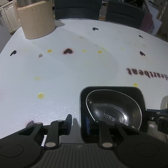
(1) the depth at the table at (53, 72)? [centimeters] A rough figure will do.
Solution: 25
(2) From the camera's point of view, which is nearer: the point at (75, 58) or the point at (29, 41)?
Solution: point at (75, 58)
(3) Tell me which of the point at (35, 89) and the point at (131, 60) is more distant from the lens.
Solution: point at (131, 60)
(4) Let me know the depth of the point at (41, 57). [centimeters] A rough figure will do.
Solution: 28
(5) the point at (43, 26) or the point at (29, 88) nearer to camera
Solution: point at (29, 88)
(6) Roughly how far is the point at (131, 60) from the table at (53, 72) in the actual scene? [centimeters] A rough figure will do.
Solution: 25
